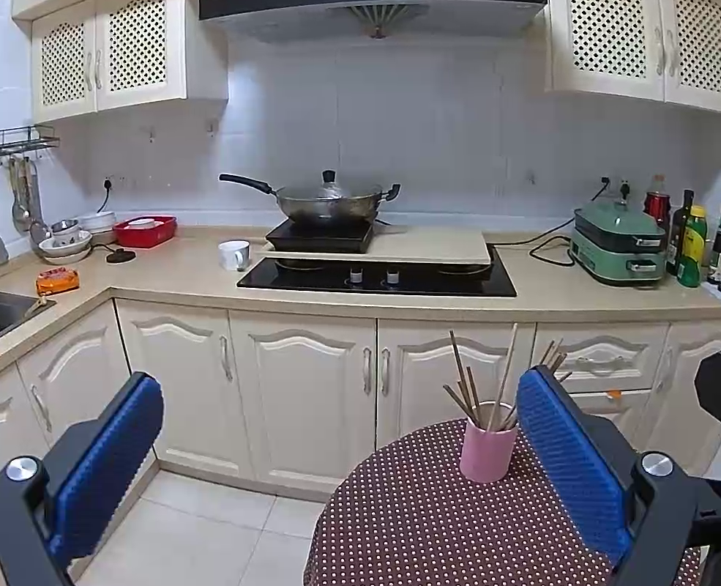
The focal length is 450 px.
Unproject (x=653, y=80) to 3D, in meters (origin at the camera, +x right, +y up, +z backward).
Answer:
(0.855, 0.579, -0.990)

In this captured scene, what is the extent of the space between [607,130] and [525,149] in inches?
12.71

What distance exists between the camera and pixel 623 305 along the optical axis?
3.337ft

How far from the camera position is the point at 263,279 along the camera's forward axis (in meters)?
1.258

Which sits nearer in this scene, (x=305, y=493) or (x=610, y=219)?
(x=610, y=219)

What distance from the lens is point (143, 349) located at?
4.179 ft

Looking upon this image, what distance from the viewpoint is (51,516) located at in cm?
6.4

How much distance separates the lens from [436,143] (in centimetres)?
146.4

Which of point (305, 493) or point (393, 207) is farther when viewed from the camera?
point (393, 207)

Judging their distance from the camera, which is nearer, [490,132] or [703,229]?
[703,229]

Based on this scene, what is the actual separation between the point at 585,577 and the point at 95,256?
1.710 meters

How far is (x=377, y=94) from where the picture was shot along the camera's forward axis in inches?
56.29

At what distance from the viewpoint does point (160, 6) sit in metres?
1.112

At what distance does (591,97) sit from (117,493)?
1.426 metres

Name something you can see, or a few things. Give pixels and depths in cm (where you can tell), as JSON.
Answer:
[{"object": "wok", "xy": [330, 205], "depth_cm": 123.3}, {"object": "round table", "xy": [454, 571], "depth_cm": 49.3}, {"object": "cup", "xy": [487, 450], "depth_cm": 61.8}, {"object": "green cooker", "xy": [619, 242], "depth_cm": 107.6}, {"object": "beige counter", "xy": [162, 271], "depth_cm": 132.3}, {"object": "chopsticks", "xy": [472, 391]}]

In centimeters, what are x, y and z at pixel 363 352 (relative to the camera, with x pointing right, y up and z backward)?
(0.8, -15.3, -115.0)

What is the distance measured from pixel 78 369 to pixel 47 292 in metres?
0.258

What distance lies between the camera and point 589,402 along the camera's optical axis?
111.4 cm
